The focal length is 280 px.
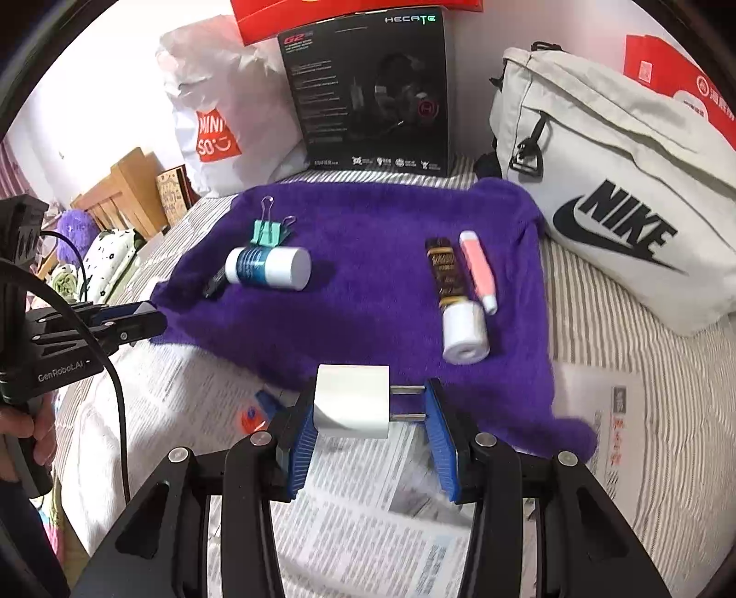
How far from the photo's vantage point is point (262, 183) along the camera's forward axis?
38.6cm

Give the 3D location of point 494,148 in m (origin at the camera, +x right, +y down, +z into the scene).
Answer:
(0.180, -0.247, 0.344)

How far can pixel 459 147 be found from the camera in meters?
0.38

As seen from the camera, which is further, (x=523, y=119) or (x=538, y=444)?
(x=523, y=119)

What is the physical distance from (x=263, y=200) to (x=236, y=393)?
0.24 metres

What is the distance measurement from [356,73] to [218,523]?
45.9 centimetres

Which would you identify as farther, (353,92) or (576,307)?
(353,92)

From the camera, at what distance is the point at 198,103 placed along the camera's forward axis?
0.756 feet

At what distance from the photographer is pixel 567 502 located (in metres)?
0.05

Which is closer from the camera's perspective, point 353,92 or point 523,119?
point 523,119

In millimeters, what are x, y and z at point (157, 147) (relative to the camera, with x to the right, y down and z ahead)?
(-651, -498, 553)

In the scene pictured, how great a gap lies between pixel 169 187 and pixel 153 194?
0.09m

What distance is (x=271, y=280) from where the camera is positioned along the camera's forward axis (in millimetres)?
229

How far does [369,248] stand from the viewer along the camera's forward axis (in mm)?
266

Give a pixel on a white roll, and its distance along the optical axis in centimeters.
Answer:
(465,335), 16.8 centimeters

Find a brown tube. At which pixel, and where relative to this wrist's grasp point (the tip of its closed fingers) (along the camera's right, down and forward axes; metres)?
[445,272], offset (0.057, -0.070, 0.094)

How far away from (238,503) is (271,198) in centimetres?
33.8

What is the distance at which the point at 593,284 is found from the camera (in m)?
0.21

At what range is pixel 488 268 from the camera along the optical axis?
21.8cm

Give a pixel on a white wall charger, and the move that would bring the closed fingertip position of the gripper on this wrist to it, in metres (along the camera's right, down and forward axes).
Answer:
(352,401), offset (-0.009, -0.004, -0.027)
